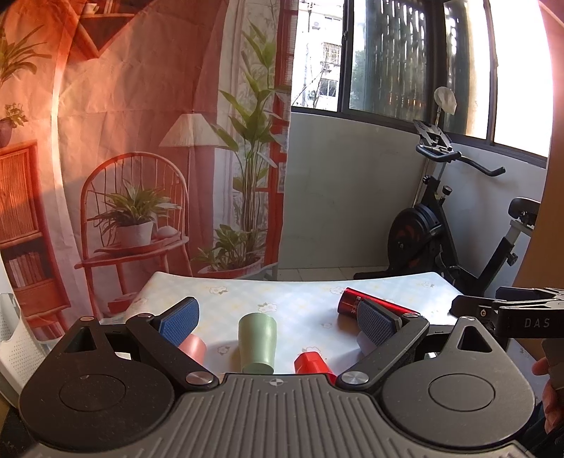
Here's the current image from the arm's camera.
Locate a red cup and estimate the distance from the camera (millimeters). column 312, row 363, 366 mm
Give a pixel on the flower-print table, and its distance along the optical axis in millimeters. column 300, row 299, 610 mm
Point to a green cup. column 256, row 344
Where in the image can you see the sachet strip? Can't see any sachet strip.
